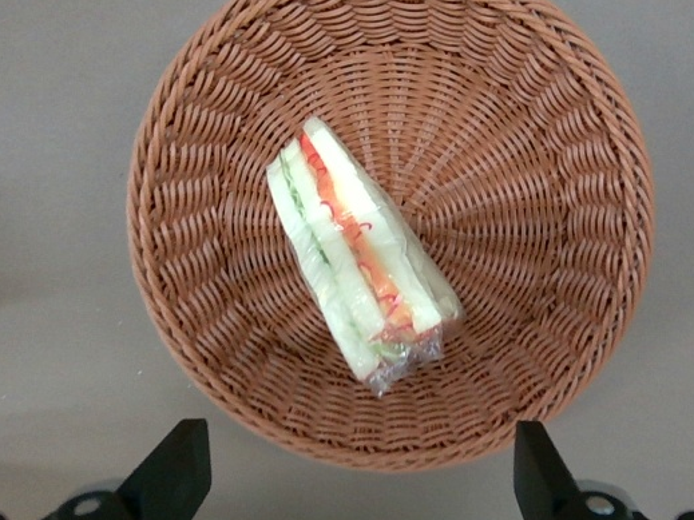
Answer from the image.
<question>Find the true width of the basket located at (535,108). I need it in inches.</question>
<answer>11.3</answer>
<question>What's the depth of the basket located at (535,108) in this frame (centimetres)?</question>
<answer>30.6</answer>
